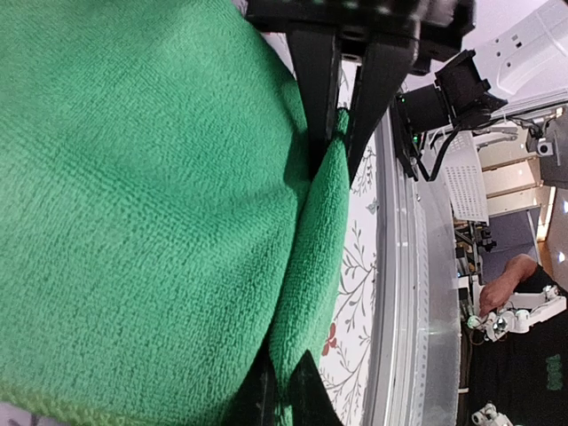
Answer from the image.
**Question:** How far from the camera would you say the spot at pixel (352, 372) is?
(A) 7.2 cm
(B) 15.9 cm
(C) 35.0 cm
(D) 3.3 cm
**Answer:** B

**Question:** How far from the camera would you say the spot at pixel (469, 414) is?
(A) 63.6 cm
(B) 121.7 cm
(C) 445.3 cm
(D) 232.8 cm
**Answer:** A

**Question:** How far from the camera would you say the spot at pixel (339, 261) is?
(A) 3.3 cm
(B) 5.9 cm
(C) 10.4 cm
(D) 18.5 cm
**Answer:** C

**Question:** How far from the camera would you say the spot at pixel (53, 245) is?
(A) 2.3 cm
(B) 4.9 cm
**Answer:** B

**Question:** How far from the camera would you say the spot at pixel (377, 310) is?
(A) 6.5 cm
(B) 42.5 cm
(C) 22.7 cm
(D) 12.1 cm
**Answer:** C

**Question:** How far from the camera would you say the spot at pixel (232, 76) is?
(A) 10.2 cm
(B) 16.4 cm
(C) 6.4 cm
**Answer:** A

